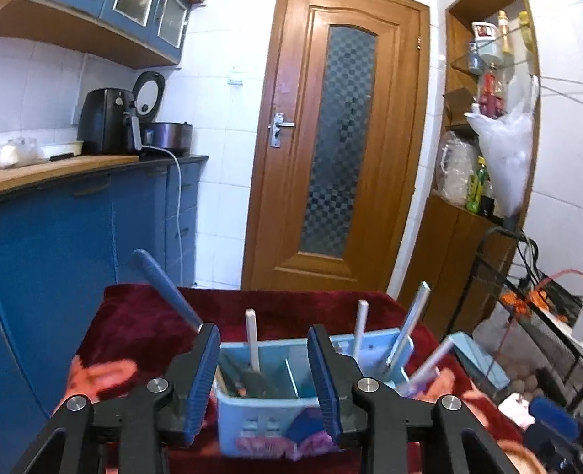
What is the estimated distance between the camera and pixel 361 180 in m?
1.434

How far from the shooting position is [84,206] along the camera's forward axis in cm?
59.4

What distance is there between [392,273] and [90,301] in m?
1.495

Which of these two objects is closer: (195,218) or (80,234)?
(80,234)

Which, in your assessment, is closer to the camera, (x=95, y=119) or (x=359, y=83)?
(x=95, y=119)

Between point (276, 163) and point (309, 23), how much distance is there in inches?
32.06

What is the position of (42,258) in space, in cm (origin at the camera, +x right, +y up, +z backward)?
(-56.0, -3.7, -45.2)

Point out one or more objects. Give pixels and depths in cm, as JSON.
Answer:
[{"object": "blue kitchen counter", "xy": [44, 201], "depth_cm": 44.0}, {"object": "metal handle", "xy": [409, 325], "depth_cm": 25.8}, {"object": "light blue divided organizer box", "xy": [261, 416], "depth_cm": 18.1}, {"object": "blue-handled utensil", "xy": [165, 288], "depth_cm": 20.6}, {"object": "wooden door", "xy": [336, 137], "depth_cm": 137.6}]

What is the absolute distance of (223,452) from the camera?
0.209 metres

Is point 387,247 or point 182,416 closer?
point 182,416

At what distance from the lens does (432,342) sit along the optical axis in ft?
1.446

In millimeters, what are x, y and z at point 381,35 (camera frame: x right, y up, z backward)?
(507, 1087, -1185)

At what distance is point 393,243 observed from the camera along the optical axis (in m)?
1.516

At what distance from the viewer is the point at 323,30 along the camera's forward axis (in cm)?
119.0

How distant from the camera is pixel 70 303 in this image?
0.564m

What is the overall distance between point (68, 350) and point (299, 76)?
1497 mm

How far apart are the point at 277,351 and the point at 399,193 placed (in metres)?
1.389

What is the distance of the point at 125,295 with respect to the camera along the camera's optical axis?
0.425m
